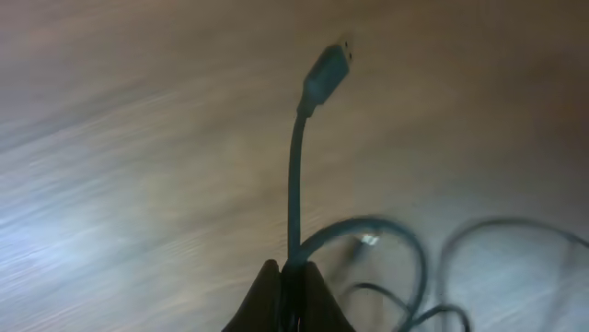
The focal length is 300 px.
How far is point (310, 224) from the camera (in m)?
0.22
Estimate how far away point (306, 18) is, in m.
0.22
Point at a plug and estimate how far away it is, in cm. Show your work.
Location: (329, 69)
Opposite edges: (299, 115), (351, 39)
Apparent span = √((351 - 299)² + (115 - 39)²) = 92 px
Real span ≈ 7.1 cm
Depth = focal length × real span / apparent span = 300 × 7.1 / 92 = 23.2 cm
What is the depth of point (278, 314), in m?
0.07
